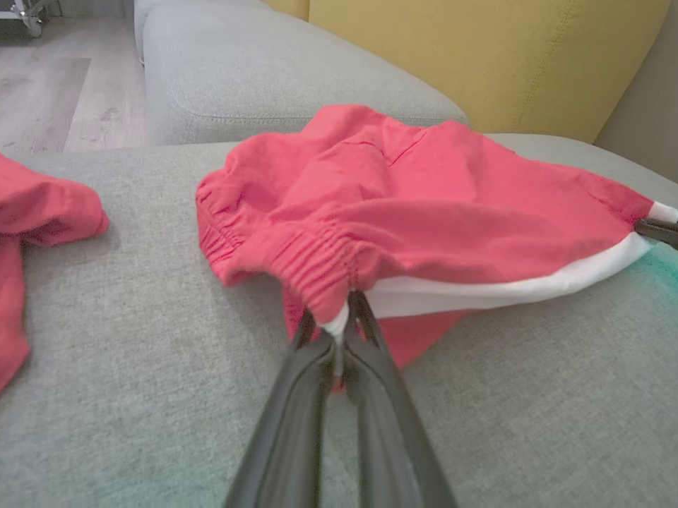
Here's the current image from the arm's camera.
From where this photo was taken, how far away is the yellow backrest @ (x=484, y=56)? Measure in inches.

27.0 inches.

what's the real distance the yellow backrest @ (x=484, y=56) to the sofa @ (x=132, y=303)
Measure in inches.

30.5 inches.

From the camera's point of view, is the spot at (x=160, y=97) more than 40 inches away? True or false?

False.

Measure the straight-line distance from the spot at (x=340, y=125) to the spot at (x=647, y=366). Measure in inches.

9.3 inches.

